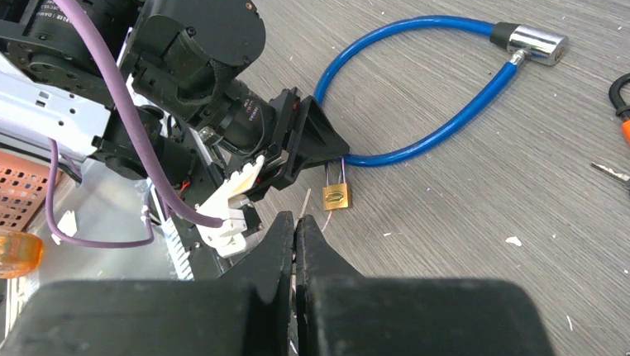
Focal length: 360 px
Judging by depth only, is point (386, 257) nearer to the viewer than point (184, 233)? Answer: Yes
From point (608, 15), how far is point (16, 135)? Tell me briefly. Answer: 90.2 cm or so.
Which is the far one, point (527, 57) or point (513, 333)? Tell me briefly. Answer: I think point (527, 57).
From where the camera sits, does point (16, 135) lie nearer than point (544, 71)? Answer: No
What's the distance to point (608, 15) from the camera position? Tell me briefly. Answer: The depth is 30.9 cm.
